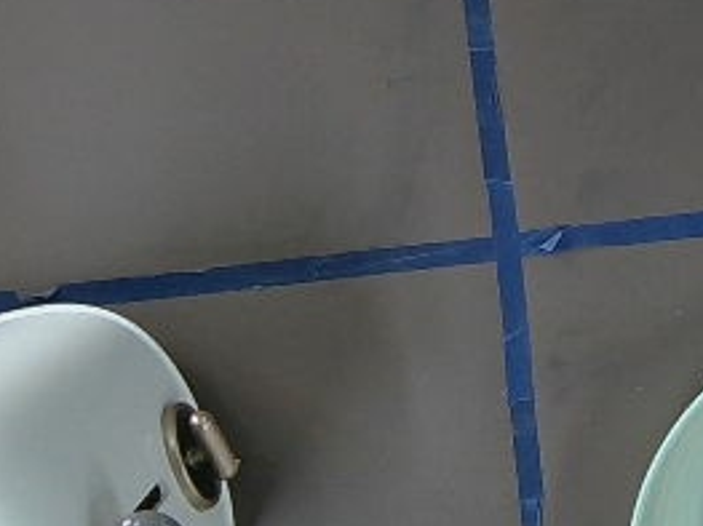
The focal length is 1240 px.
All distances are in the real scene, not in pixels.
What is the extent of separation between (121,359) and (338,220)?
0.095 m

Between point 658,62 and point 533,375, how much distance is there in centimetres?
13.1

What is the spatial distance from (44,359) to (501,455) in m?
0.179

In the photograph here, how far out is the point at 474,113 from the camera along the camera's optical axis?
1.537 ft

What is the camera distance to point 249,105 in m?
0.477

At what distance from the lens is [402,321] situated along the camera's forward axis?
486 mm

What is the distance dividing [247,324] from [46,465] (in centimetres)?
13.4

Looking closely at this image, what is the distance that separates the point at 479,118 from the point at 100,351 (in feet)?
0.529

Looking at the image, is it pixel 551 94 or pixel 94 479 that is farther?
pixel 551 94

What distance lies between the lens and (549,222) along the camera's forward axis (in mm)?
473

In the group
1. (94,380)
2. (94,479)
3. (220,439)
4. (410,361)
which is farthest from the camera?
(410,361)

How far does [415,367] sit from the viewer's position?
48.9cm

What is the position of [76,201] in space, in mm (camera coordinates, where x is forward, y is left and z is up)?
(491, 105, 24)

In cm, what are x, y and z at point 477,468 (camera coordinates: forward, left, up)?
(49.4, -5.0, -8.2)

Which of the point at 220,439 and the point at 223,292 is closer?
the point at 220,439

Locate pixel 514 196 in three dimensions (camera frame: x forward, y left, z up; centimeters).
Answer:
(47.3, -6.3, 2.6)

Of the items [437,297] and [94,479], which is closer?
[94,479]

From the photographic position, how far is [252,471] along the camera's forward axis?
50.4 cm

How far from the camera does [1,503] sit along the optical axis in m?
0.351

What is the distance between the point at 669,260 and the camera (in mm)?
470

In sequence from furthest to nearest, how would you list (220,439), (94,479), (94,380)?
1. (220,439)
2. (94,380)
3. (94,479)

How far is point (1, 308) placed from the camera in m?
0.502
